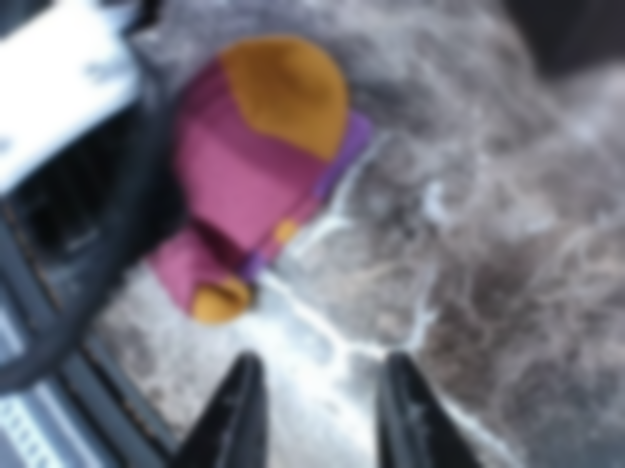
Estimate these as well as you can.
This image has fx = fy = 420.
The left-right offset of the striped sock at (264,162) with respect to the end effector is 2.6 cm to the left.
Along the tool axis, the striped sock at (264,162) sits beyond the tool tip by 11.0 cm.
